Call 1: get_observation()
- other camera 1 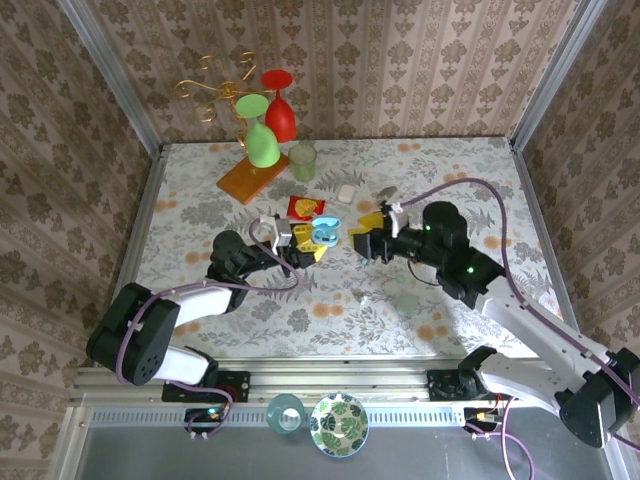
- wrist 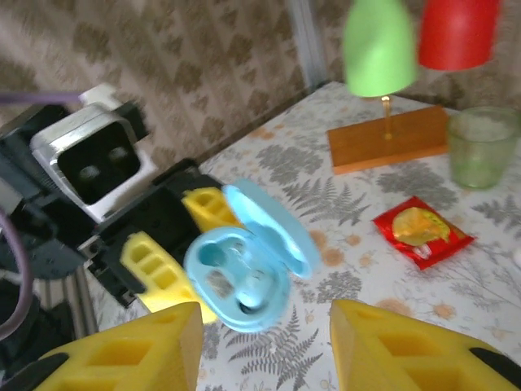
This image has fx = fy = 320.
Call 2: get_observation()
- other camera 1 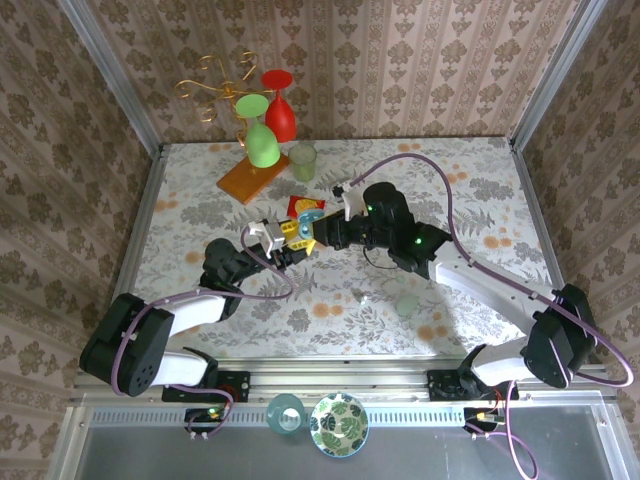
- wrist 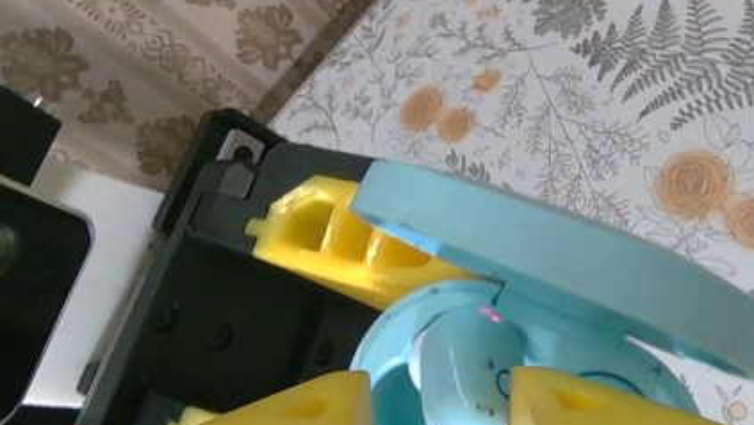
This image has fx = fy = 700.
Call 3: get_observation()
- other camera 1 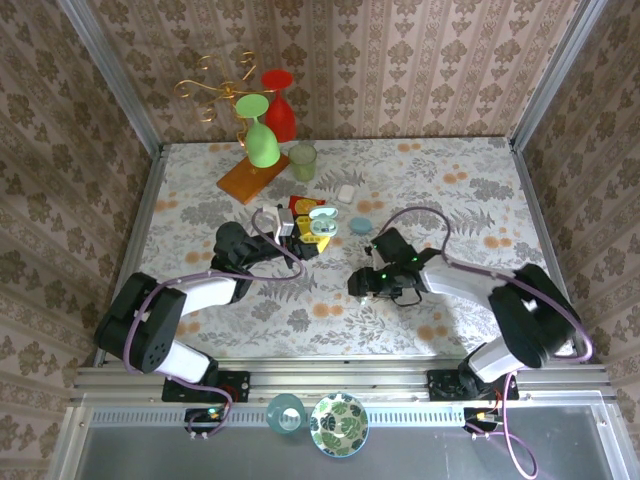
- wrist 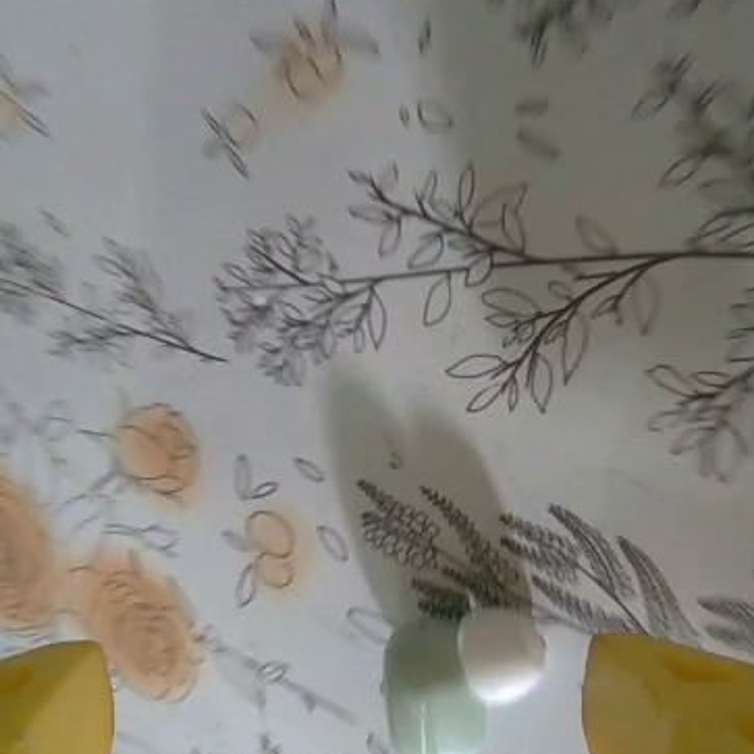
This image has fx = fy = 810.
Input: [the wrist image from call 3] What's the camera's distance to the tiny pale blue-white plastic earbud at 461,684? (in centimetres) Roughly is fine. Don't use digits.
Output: Eleven centimetres.
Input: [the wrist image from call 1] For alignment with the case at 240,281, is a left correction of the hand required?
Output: Yes.
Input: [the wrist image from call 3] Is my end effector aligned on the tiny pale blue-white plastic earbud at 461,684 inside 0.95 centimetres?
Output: No.
